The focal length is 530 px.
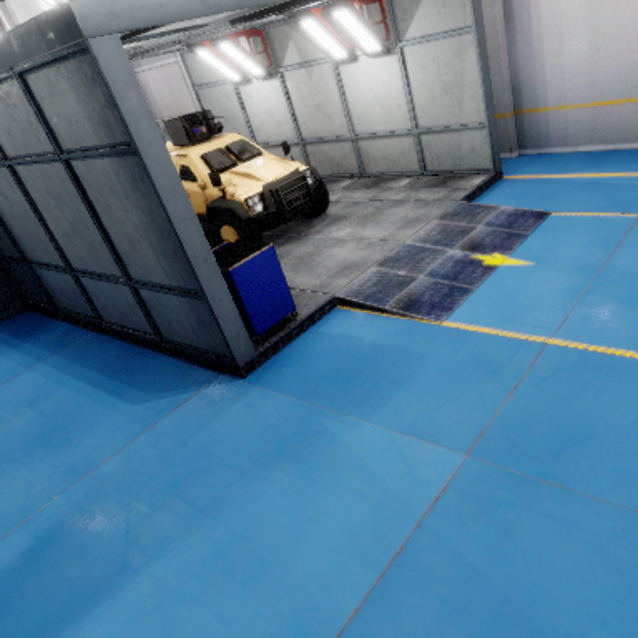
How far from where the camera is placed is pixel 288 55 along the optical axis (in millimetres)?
14122

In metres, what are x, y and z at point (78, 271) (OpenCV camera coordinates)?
(-3.88, -0.78, 9.59)

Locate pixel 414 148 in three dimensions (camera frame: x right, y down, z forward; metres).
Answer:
(2.41, -4.17, 12.87)

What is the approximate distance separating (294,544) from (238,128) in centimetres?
1469

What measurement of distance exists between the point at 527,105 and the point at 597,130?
5.86ft

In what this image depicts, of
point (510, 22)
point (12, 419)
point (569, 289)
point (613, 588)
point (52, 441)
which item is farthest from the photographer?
point (510, 22)

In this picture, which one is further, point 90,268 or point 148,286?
point 90,268

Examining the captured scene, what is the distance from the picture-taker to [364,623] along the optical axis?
392 cm

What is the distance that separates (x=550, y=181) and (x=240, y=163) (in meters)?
6.61

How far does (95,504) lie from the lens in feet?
20.3

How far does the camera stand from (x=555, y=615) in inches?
136

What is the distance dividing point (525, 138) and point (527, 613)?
11903 mm

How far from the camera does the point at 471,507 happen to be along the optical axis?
4455mm

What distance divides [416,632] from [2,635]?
3661mm

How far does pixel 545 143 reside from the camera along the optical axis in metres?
12.4

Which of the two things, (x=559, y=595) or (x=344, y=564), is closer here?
(x=559, y=595)

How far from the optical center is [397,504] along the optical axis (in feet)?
15.6

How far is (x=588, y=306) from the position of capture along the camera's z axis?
6.45 meters

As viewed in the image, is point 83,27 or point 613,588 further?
point 83,27

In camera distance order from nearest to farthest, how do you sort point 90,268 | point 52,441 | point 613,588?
point 613,588 → point 52,441 → point 90,268

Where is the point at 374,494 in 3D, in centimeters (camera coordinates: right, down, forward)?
(55, 165, 496)

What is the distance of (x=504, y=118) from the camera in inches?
497

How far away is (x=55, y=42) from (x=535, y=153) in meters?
10.6
